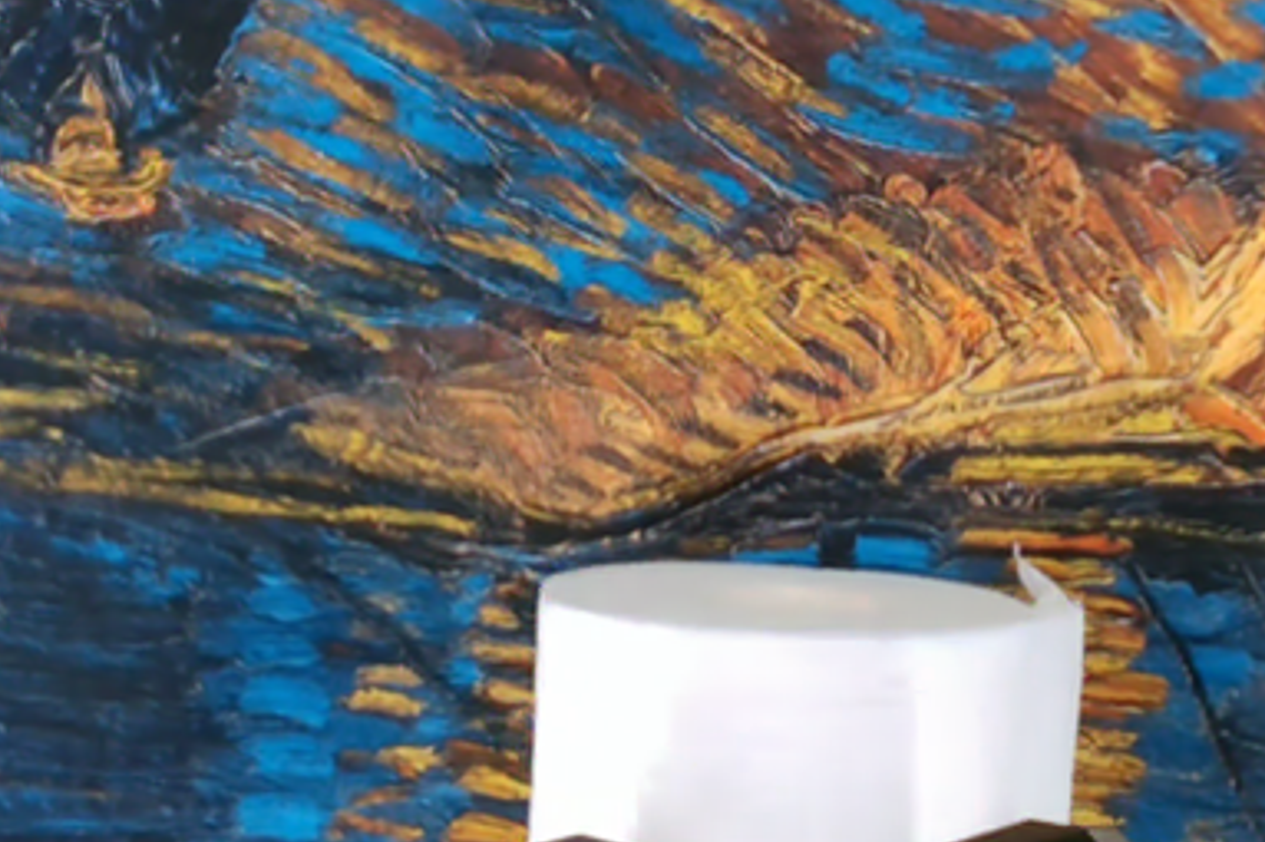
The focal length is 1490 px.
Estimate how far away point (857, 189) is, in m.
0.38
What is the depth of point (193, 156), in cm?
36.9
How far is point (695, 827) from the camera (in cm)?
28.9
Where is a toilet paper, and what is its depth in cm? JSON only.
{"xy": [807, 721], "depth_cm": 28.5}
